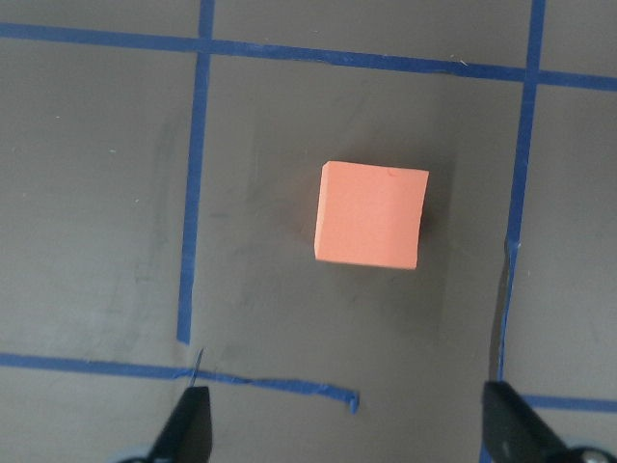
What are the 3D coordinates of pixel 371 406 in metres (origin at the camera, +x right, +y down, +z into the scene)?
(0.047, 0.132, 0.339)

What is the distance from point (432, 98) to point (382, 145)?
48mm

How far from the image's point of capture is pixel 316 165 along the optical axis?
0.32 m

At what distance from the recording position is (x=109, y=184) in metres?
0.32

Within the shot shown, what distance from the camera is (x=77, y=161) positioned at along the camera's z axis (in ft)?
1.05

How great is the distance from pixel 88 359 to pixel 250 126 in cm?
21.0

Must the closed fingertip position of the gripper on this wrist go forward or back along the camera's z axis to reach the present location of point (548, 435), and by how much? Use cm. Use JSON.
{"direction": "back", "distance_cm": 4.9}

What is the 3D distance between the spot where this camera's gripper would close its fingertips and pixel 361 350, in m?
0.18

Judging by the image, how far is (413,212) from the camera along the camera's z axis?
0.27 metres

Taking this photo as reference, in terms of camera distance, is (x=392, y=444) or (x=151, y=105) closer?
(x=151, y=105)

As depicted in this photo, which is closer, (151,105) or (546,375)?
(151,105)

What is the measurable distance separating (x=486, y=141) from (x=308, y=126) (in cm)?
12.9

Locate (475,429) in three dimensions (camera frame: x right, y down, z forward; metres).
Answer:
(0.127, 0.151, 0.342)

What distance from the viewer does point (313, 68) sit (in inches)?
12.50

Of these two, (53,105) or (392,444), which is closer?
(53,105)

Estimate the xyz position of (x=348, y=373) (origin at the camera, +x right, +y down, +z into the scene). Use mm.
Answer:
(29, 106, 337)

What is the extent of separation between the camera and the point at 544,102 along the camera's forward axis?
32.1 cm

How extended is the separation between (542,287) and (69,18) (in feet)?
1.29

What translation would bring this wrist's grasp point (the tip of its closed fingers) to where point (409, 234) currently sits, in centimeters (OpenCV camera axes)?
(4.9, -5.7, 11.6)

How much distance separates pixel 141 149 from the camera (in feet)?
1.05

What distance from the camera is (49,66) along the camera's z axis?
315mm

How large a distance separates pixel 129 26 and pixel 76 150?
9.6 cm

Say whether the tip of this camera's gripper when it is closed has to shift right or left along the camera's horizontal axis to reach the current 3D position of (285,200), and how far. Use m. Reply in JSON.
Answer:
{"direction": "left", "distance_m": 0.030}

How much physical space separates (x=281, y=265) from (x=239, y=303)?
0.04 m

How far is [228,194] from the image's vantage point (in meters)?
0.33
